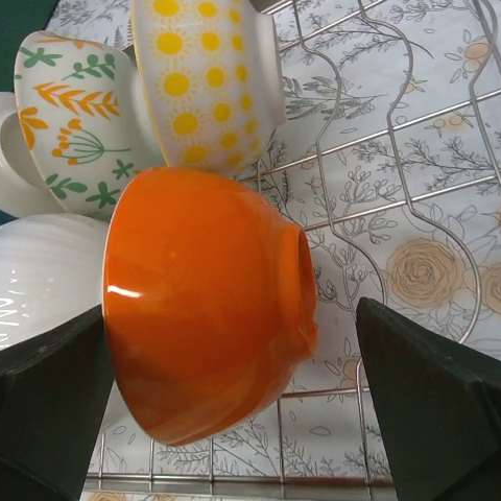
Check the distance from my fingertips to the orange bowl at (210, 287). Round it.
~2 cm.
